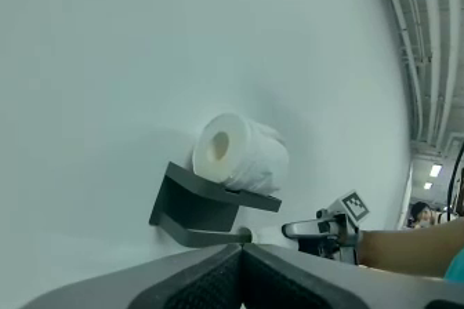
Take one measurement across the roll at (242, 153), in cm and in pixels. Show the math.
Physical span ~ 13.5 cm
Endpoints: (197, 138), (288, 169)
Span in pixels = sqrt((288 - 197)**2 + (169 - 138)**2) = 96 px
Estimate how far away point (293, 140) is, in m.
0.495
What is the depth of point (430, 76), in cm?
163.4
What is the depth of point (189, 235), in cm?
23.3
